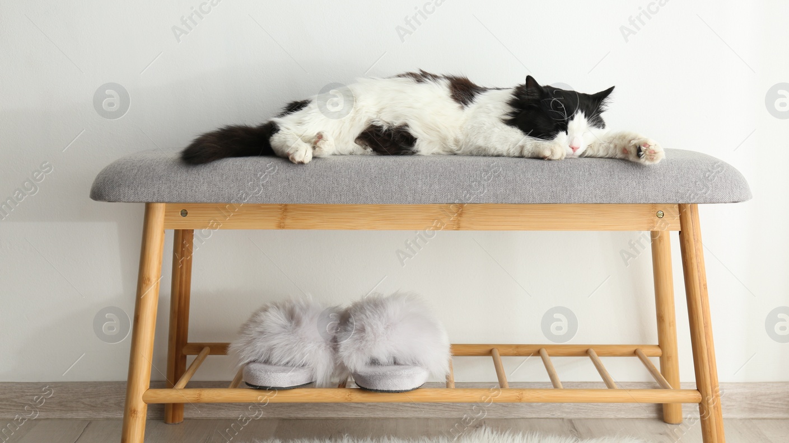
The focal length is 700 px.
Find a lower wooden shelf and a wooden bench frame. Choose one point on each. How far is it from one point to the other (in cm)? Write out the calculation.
Lower wooden shelf: at (439, 392), depth ≈ 102.3 cm
Wooden bench frame: at (425, 395), depth ≈ 102.7 cm
Gap across the image ≈ 2.1 cm
Depth gap = 102.7 - 102.3 = 0.4 cm
Distance = √(gap across the image² + depth gap²) = √(2.1² + 0.4²) = 2.1 cm
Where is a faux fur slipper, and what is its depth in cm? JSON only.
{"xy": [392, 343], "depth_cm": 106.4}
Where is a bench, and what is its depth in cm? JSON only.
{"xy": [426, 207], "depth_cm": 102.9}
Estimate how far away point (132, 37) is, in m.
1.256
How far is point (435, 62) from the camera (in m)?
1.285
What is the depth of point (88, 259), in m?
1.297
